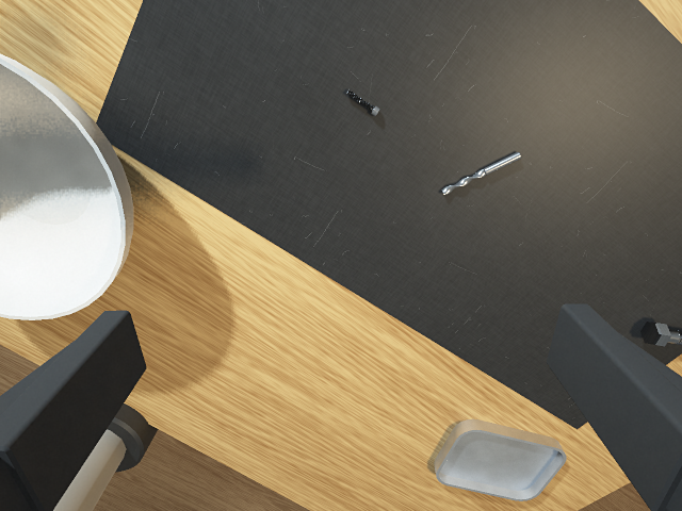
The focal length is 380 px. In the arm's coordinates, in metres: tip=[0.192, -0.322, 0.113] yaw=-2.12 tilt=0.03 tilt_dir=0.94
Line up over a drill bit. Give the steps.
Drill bit: at (484, 171)
Spot straight below the gripper: (350, 167)
Error right in the image ≈ 0.098 m
Error up in the image ≈ -0.003 m
Image right, in the arm's axes = (cos(yaw), sin(yaw)) = (cos(-2.12), sin(-2.12)) = (-0.522, -0.853)
Image up, in the arm's axes = (-sin(yaw), cos(yaw)) = (0.853, -0.522)
Move = error right × image right + error up × image up = 0.098 × (-0.522, -0.853) + (-0.003) × (0.853, -0.522) = (-0.054, -0.082) m
Target = tip + move = (0.192, -0.322) + (-0.054, -0.082) = (0.138, -0.404) m
Distance to move = √((-0.054)² + (-0.082)²) = 0.098 m
Lined up already (within 0.02 m)? 0.098 ≥ 0.02, so no
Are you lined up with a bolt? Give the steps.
Bolt: at (363, 103)
Spot straight below the gripper: (350, 167)
Error right in the image ≈ 0.009 m
Error up in the image ≈ 0.044 m
Image right, in the arm's axes = (cos(yaw), sin(yaw)) = (cos(-2.12), sin(-2.12)) = (-0.522, -0.853)
Image up, in the arm's axes = (-sin(yaw), cos(yaw)) = (0.853, -0.522)
Move = error right × image right + error up × image up = 0.009 × (-0.522, -0.853) + 0.044 × (0.853, -0.522) = (0.033, -0.031) m
Target = tip + move = (0.192, -0.322) + (0.033, -0.031) = (0.225, -0.353) m
Distance to move = √(0.033² + (-0.031)²) = 0.045 m
Lined up (within 0.02 m)? 0.045 ≥ 0.02, so no
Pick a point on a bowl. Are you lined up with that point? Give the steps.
Bowl: at (55, 201)
Spot straight below the gripper: (350, 167)
Error right in the image ≈ -0.230 m
Error up in the image ≈ -0.025 m
Image right, in the arm's axes = (cos(yaw), sin(yaw)) = (cos(-2.12), sin(-2.12)) = (-0.522, -0.853)
Image up, in the arm's axes = (-sin(yaw), cos(yaw)) = (0.853, -0.522)
Move = error right × image right + error up × image up = -0.230 × (-0.522, -0.853) + (-0.025) × (0.853, -0.522) = (0.099, 0.209) m
Target = tip + move = (0.192, -0.322) + (0.099, 0.209) = (0.291, -0.113) m
Distance to move = √(0.099² + 0.209²) = 0.231 m
Lined up (within 0.02 m)? 0.231 ≥ 0.02, so no
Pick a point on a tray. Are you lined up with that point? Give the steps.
Tray: at (498, 460)
Spot straight below the gripper: (350, 167)
Error right in the image ≈ 0.158 m
Error up in the image ≈ -0.316 m
Image right, in the arm's axes = (cos(yaw), sin(yaw)) = (cos(-2.12), sin(-2.12)) = (-0.522, -0.853)
Image up, in the arm's axes = (-sin(yaw), cos(yaw)) = (0.853, -0.522)
Move = error right × image right + error up × image up = 0.158 × (-0.522, -0.853) + (-0.316) × (0.853, -0.522) = (-0.352, 0.030) m
Target = tip + move = (0.192, -0.322) + (-0.352, 0.030) = (-0.160, -0.292) m
Distance to move = √((-0.352)² + 0.030²) = 0.353 m
Lined up (within 0.02 m)? 0.353 ≥ 0.02, so no
